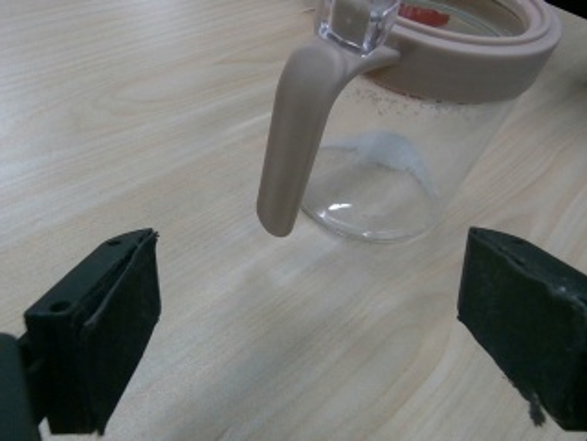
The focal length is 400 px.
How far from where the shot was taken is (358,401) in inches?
5.43

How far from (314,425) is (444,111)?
110 mm

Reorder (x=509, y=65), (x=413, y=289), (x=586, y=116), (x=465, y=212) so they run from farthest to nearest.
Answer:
(x=586, y=116), (x=465, y=212), (x=413, y=289), (x=509, y=65)

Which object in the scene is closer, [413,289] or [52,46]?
[413,289]

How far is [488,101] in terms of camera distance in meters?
0.123

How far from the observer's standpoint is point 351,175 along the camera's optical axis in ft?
0.514

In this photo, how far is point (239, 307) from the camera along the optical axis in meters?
0.153

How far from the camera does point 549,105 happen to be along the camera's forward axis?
297 millimetres

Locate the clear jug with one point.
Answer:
(404, 120)

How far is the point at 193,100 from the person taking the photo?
23.4cm

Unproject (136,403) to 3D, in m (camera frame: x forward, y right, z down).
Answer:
(0.126, -0.051, 0.059)

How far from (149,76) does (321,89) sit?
0.174 meters

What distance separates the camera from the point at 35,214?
165mm

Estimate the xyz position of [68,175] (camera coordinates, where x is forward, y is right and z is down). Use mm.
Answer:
(182, -105, -21)

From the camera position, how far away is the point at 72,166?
0.611 feet

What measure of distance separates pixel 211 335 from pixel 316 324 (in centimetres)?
4.0

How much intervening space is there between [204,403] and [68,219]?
98 millimetres

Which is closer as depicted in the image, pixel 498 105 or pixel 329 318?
pixel 498 105
